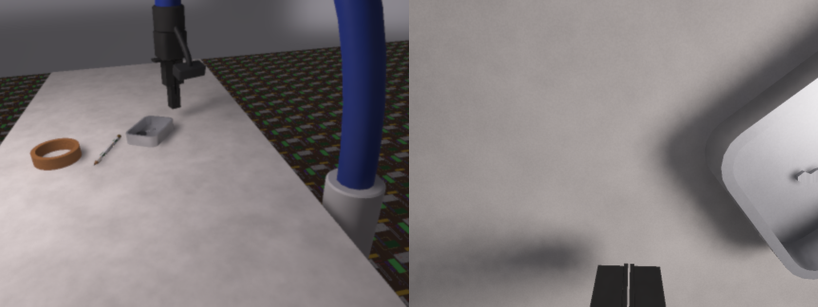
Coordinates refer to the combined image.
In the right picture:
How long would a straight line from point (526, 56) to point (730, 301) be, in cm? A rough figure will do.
16 cm

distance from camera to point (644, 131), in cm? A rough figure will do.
13 cm

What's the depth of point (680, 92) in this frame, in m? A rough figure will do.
0.12 m

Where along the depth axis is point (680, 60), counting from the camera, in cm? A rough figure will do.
12 cm

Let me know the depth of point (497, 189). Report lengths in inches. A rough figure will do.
5 in

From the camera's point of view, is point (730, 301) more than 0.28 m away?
nope

